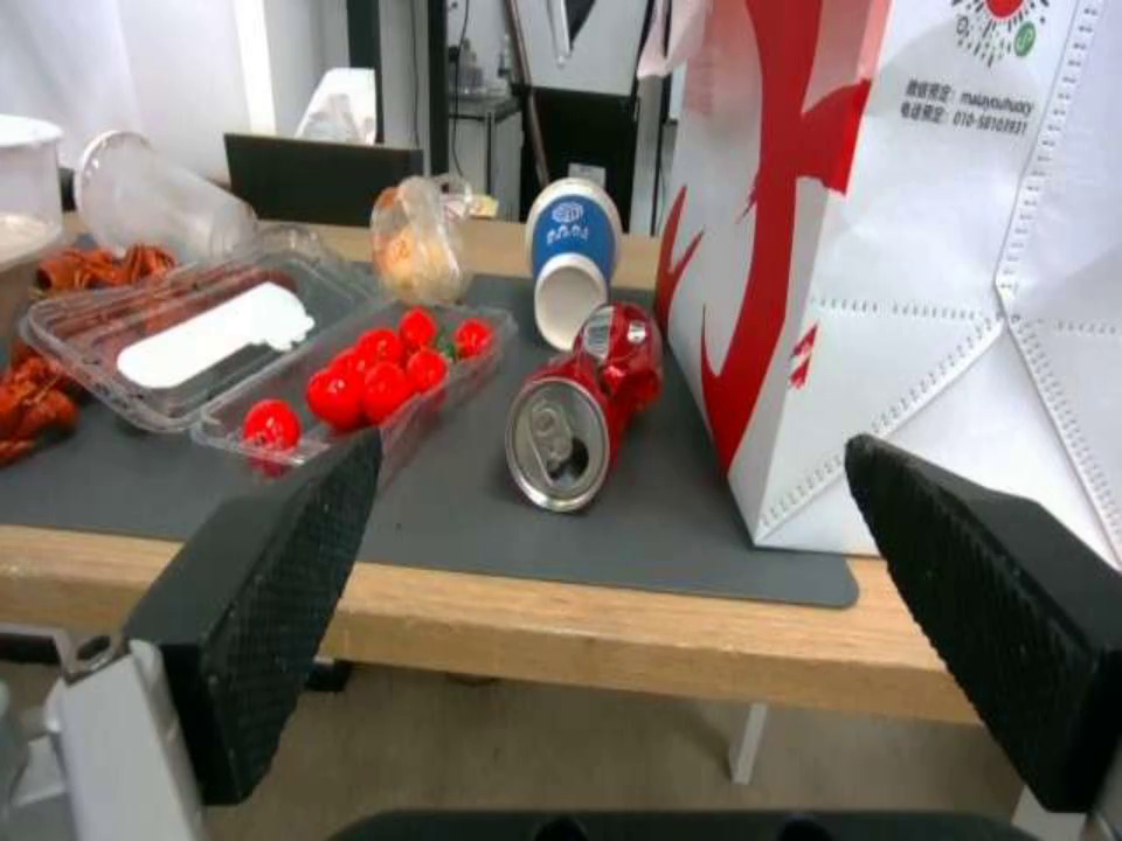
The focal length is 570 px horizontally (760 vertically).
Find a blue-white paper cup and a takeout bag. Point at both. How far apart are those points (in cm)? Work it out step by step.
Blue-white paper cup: at (570, 263), depth: about 44.2 cm
Takeout bag: at (925, 235), depth: about 23.0 cm
Difference in the image plane: about 14.6 cm
Depth difference = 44.2 - 23.0 = 21.2 cm
Distance = sqrt(difference in the image plane^2 + depth difference^2) = sqrt(14.6^2 + 21.2^2) = 25.7 cm
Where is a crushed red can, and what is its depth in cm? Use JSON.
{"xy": [581, 402], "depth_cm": 28.1}
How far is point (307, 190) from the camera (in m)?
0.73
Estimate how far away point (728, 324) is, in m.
0.32
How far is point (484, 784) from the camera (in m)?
1.02
